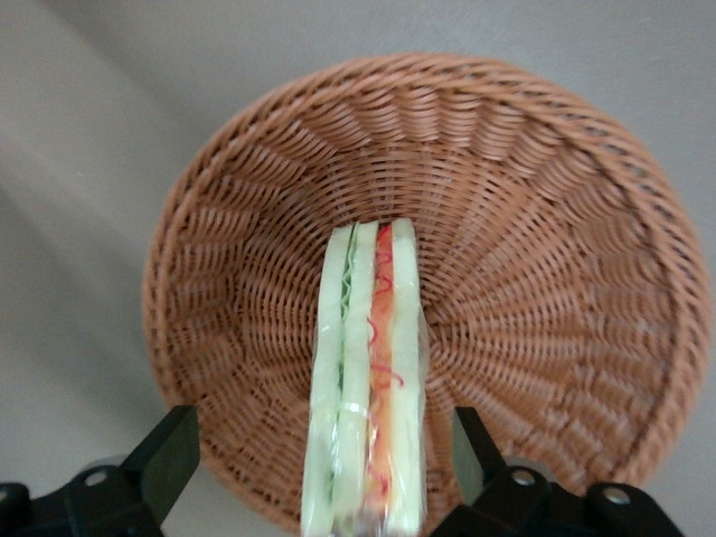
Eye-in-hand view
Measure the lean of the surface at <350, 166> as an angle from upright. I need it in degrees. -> 81 degrees
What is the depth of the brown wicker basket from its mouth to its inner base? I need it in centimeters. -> 4.4 centimeters
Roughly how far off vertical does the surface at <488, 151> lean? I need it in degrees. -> 35 degrees
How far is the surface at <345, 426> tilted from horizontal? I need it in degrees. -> 46 degrees
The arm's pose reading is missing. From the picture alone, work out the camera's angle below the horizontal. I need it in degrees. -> 72 degrees
